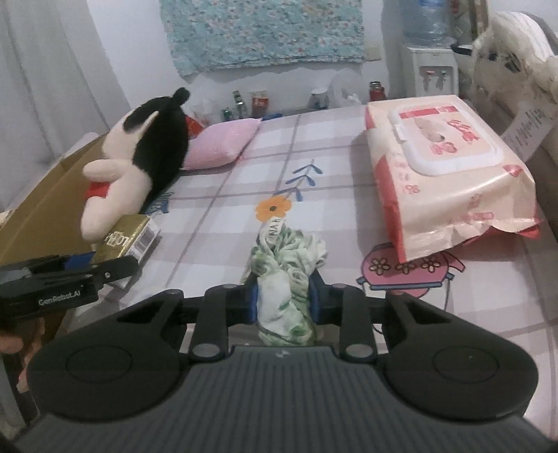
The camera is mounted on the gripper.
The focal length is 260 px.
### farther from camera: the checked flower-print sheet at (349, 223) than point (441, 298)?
yep

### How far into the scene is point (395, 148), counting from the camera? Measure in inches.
The depth is 6.0 inches.

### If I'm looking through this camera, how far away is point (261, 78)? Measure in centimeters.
The depth is 142.6 centimeters.

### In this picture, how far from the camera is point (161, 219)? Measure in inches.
10.5 inches or so.

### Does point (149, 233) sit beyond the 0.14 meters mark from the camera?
yep

